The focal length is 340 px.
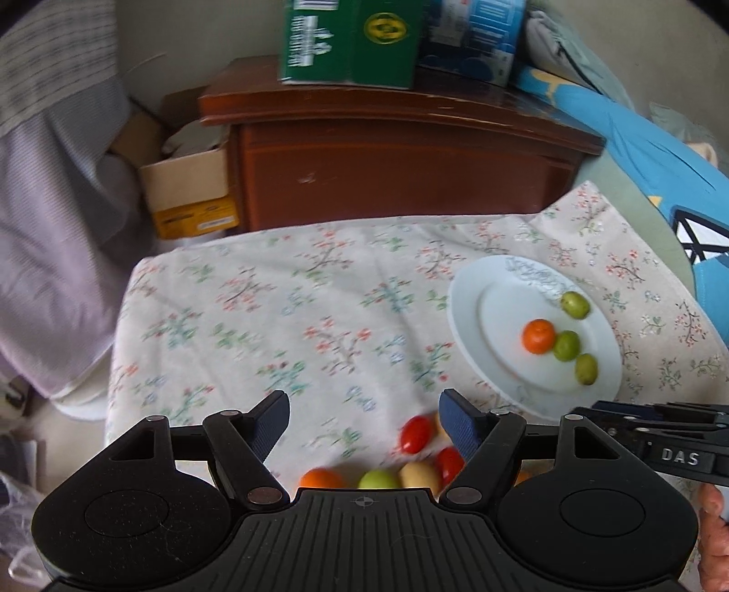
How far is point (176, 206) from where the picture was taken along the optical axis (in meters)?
0.403

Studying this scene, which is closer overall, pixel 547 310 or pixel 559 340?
pixel 559 340

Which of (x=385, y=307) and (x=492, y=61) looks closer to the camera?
(x=385, y=307)

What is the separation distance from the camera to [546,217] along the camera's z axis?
430 mm

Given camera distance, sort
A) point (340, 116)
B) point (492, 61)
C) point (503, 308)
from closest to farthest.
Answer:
point (340, 116) → point (503, 308) → point (492, 61)

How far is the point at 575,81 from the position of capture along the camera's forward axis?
36.7cm

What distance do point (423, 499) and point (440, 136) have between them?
0.342 meters

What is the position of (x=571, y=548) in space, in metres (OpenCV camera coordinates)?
(0.036, 0.041, 0.041)

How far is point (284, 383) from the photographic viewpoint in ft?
0.826

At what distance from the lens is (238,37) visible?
455 millimetres

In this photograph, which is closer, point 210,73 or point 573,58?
point 573,58

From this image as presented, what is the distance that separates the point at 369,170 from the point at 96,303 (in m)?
0.408

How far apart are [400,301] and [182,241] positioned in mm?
353

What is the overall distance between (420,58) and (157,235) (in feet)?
1.667

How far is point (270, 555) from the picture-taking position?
0.044 meters

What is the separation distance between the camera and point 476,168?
0.358m

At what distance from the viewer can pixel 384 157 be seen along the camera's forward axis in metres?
0.321

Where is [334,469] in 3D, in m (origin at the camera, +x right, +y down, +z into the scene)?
(-0.021, 0.104, 0.213)

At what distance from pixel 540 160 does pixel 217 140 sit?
495mm

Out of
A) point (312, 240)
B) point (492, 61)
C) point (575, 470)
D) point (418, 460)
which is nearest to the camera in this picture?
point (575, 470)

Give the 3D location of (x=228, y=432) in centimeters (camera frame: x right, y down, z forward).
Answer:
(-3.9, 3.3, 8.6)

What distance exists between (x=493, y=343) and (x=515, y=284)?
9.6 centimetres

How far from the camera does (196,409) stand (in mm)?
226
